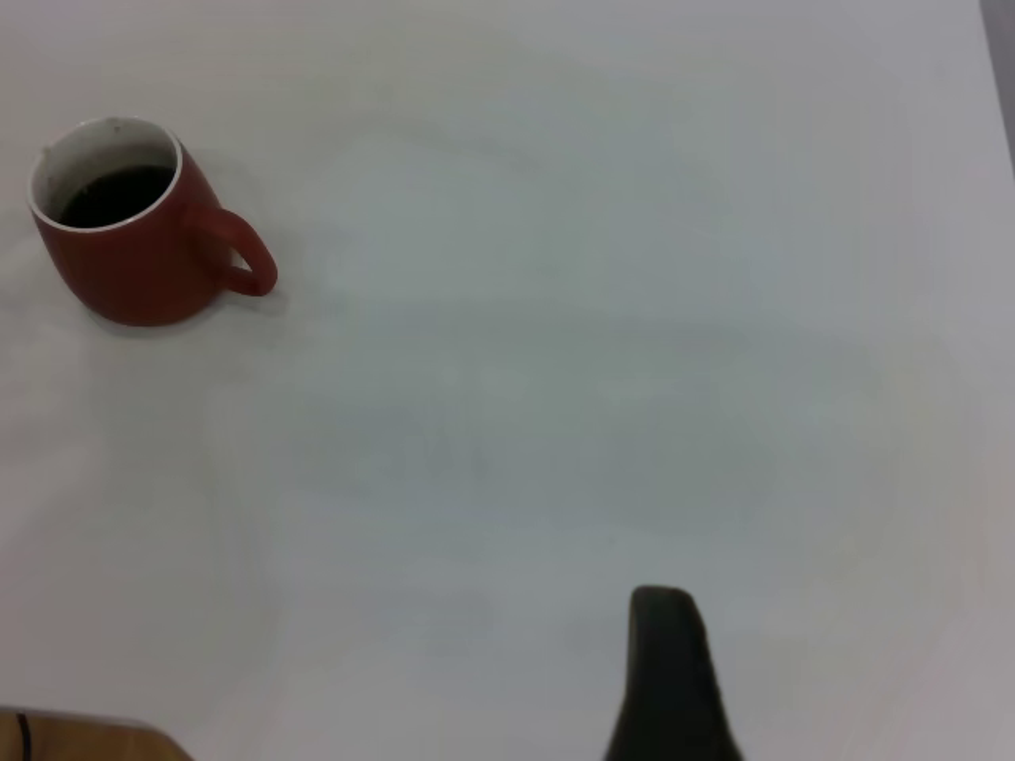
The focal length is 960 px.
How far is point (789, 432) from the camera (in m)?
0.529
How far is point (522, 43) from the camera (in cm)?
66.8
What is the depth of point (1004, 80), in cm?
66.8
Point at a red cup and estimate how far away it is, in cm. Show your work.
Pixel: (134, 240)
Opposite edges: (73, 290), (206, 180)
Size in pixels = √((206 - 73)² + (290 - 180)²) = 173 px
Actual size ≈ 9.6 cm
Depth = focal length · actual size / size in pixels = 960 · 9.6 / 173 = 53.3 cm
